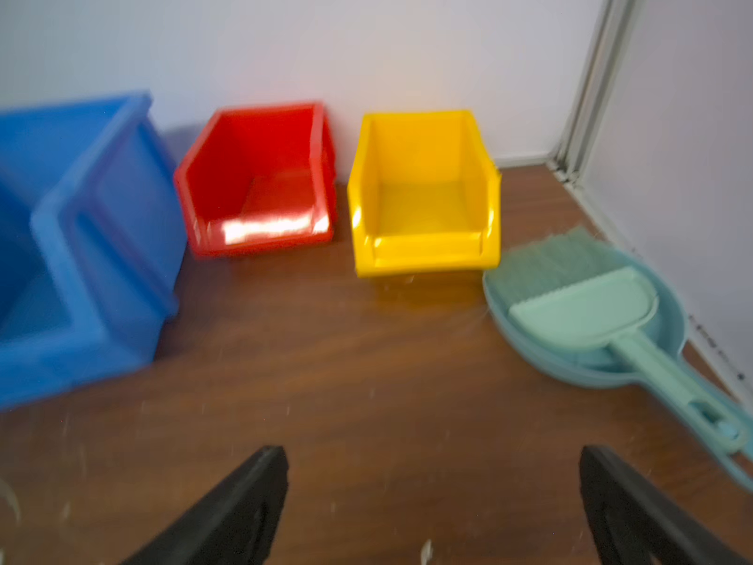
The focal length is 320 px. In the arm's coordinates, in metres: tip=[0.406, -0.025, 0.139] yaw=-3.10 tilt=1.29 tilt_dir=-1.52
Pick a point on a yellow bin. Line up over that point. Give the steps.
Yellow bin: pixel (426, 175)
Where the gripper would land: (428, 547)
Offset right in the picture ≈ 0.004 m
Offset up in the picture ≈ 0.349 m
Picture right, in the arm's axes = (cos(yaw), sin(yaw)) = (cos(-3.10), sin(-3.10)) = (-0.999, -0.042)
Picture up, in the arm's axes = (-sin(yaw), cos(yaw)) = (0.042, -0.999)
Move = offset right · picture right + offset up · picture up = 0.004 · (-0.999, -0.042) + 0.349 · (0.042, -0.999) = (0.011, -0.349) m
Goal = tip + move = (0.406, -0.025) + (0.011, -0.349) = (0.417, -0.374) m
Distance to move = √(0.011² + (-0.349)²) = 0.349 m
Lined up already (within 0.02 m)? 0.349 ≥ 0.02, so no
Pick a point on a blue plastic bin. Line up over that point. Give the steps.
Blue plastic bin: pixel (71, 232)
Where the gripper would land: (428, 547)
Offset right in the picture ≈ -0.215 m
Offset up in the picture ≈ 0.124 m
Picture right, in the arm's axes = (cos(yaw), sin(yaw)) = (cos(-3.10), sin(-3.10)) = (-0.999, -0.042)
Picture up, in the arm's axes = (-sin(yaw), cos(yaw)) = (0.042, -0.999)
Move = offset right · picture right + offset up · picture up = -0.215 · (-0.999, -0.042) + 0.124 · (0.042, -0.999) = (0.220, -0.115) m
Goal = tip + move = (0.406, -0.025) + (0.220, -0.115) = (0.626, -0.140) m
Distance to move = √(0.220² + (-0.115)²) = 0.248 m
Lined up already (within 0.02 m)? 0.248 ≥ 0.02, so no
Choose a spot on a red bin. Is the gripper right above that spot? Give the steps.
Red bin: pixel (256, 171)
Where the gripper would land: (428, 547)
Offset right in the picture ≈ -0.219 m
Offset up in the picture ≈ 0.359 m
Picture right, in the arm's axes = (cos(yaw), sin(yaw)) = (cos(-3.10), sin(-3.10)) = (-0.999, -0.042)
Picture up, in the arm's axes = (-sin(yaw), cos(yaw)) = (0.042, -0.999)
Move = offset right · picture right + offset up · picture up = -0.219 · (-0.999, -0.042) + 0.359 · (0.042, -0.999) = (0.234, -0.349) m
Goal = tip + move = (0.406, -0.025) + (0.234, -0.349) = (0.640, -0.374) m
Distance to move = √(0.234² + (-0.349)²) = 0.420 m
Lined up (within 0.02 m)? 0.420 ≥ 0.02, so no
